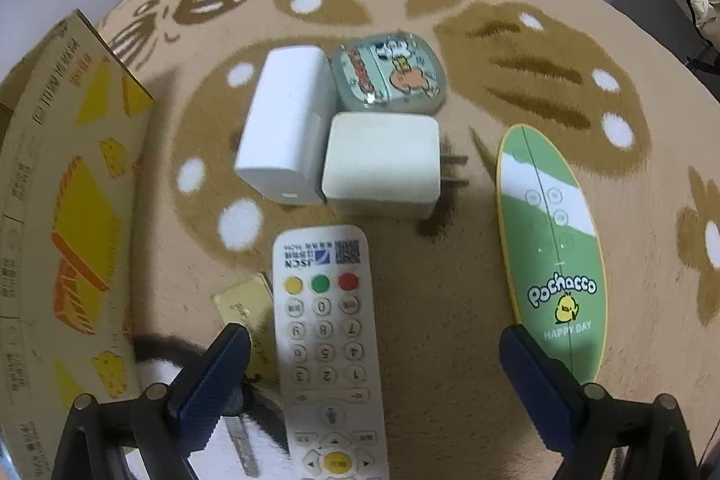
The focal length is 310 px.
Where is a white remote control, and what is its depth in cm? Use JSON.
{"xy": [329, 372], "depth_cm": 11.4}
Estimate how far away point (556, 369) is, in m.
0.07
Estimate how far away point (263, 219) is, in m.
0.15
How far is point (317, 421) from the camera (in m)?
0.11
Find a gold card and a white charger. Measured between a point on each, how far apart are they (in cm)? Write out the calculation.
Gold card: pixel (244, 312), depth ≈ 13.6 cm
White charger: pixel (381, 163), depth ≈ 12.9 cm
Difference across the image ≈ 9.4 cm
Depth difference = 13.6 − 12.9 = 0.7 cm
Total distance = √(difference across the image² + depth difference²) = √(9.4² + 0.7²) = 9.4 cm
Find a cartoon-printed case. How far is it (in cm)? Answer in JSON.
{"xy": [388, 77], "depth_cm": 13.7}
